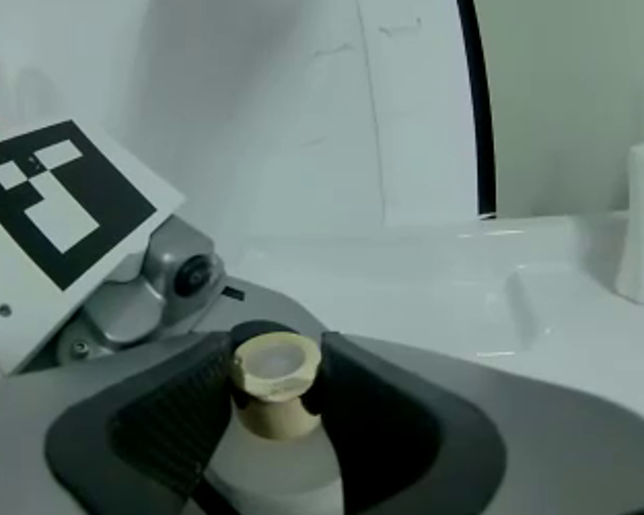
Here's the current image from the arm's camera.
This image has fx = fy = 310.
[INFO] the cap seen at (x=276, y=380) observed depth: 11 cm.
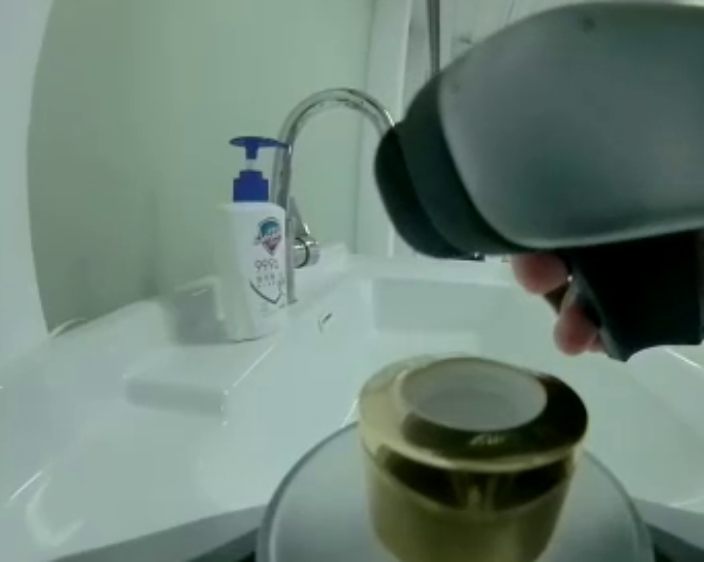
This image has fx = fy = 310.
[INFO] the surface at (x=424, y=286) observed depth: 66 cm.
